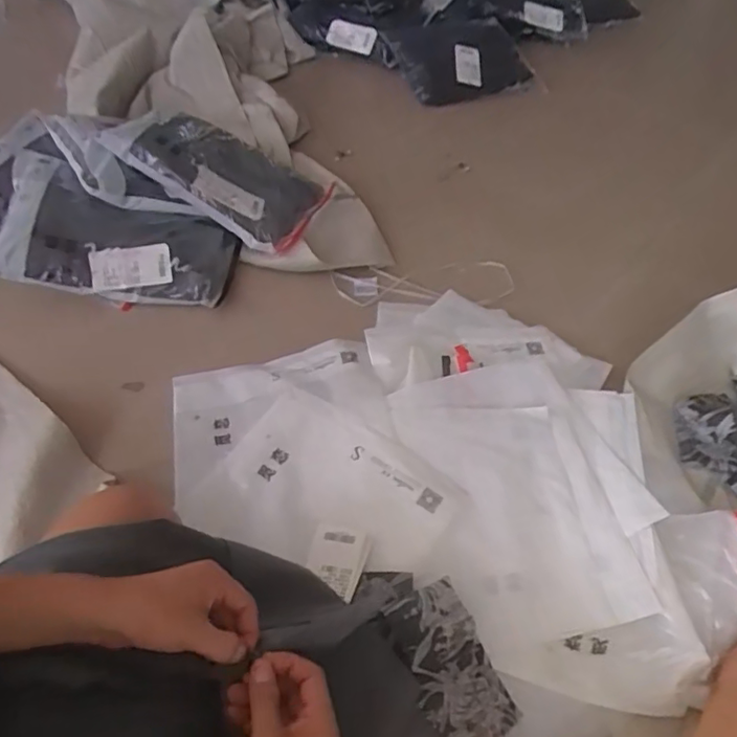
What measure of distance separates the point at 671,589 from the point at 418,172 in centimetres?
97.3

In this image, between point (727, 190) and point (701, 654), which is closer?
point (701, 654)

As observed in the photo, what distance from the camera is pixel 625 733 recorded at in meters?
0.64

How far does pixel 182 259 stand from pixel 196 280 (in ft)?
0.16

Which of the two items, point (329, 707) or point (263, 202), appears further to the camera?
point (263, 202)

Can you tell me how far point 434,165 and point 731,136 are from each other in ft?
2.61

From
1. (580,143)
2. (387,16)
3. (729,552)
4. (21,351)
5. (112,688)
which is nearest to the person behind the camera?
(112,688)

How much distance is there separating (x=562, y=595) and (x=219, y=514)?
424 mm

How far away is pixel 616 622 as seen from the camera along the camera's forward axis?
2.271ft

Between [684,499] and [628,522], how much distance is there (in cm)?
14.8

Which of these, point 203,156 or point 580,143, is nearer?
point 203,156

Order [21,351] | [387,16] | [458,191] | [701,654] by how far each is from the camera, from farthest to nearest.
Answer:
[387,16] → [458,191] → [21,351] → [701,654]

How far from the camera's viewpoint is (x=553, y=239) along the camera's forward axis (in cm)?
137.9

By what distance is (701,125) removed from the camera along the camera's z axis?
159.5 cm

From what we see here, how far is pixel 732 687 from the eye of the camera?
643 millimetres

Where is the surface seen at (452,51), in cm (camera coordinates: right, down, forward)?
(20.8, -78.1, 154.7)

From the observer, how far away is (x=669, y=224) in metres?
1.42

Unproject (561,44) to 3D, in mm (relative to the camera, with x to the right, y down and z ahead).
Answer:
(567, -952, 1842)

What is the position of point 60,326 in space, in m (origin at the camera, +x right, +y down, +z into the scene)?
(-0.460, -0.063, 0.937)

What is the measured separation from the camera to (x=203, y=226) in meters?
1.05

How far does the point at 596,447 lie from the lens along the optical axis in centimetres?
84.1

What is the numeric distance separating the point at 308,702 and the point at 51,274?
0.72 metres

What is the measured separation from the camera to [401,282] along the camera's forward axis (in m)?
1.06
